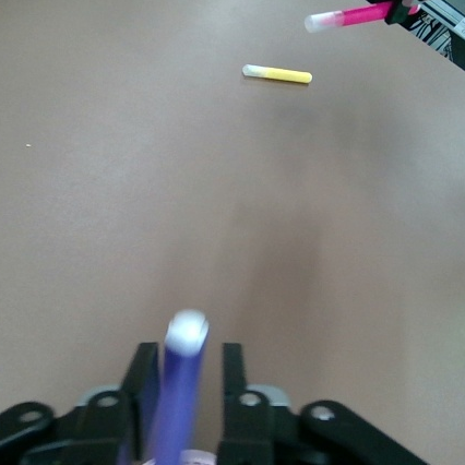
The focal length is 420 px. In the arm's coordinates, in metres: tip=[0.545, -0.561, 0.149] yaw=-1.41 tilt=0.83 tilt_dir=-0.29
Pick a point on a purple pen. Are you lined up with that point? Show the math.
Purple pen: pixel (182, 389)
Where the gripper would land, going straight down: (173, 379)
Offset right in the image ≈ 0.005 m
Offset up in the image ≈ -0.003 m
Image right, in the arm's axes = (cos(yaw), sin(yaw)) = (cos(-1.41), sin(-1.41)) = (0.160, -0.987)
Image up, in the arm's axes = (-sin(yaw), cos(yaw)) = (0.987, 0.160)
Move = offset right × image right + offset up × image up = 0.005 × (0.160, -0.987) + (-0.003) × (0.987, 0.160) = (-0.002, -0.005) m
Target = tip + move = (0.545, -0.561) + (-0.002, -0.005) = (0.543, -0.566) m
Distance to move = √((-0.002)² + (-0.005)²) = 0.005 m
Lined up (within 0.02 m)? 0.005 < 0.02, so yes
